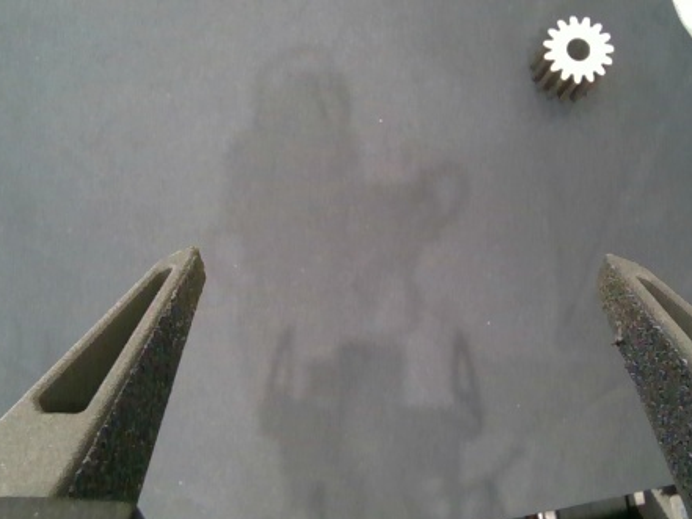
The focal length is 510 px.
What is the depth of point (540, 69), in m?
0.32
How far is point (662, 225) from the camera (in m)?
0.33
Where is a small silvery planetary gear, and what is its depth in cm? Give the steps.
Position in the image: (571, 60)
Endpoints: (543, 43), (603, 73)
Size in the image = √((603 − 543)² + (73 − 43)²) = 67 px
True size ≈ 4.1 cm
Distance from the camera = focal length × true size ÷ size in the image = 510 × 4.1 ÷ 67 = 31.2 cm
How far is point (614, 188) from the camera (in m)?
0.33
